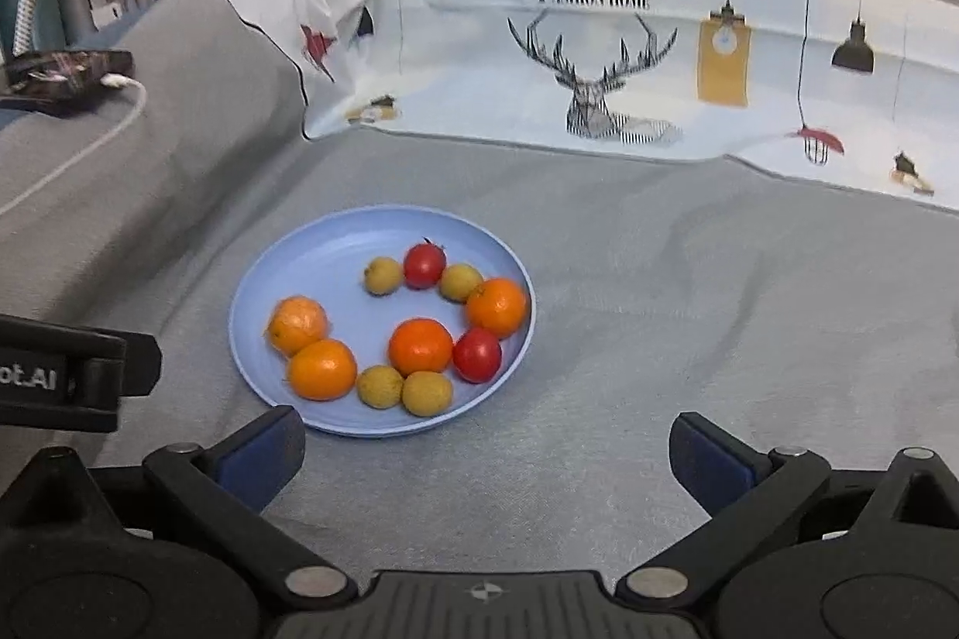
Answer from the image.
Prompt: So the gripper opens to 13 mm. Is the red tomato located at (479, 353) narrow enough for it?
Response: no

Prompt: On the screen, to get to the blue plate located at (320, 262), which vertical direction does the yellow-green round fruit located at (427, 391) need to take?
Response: up

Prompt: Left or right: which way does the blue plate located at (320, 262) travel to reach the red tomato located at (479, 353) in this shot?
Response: right

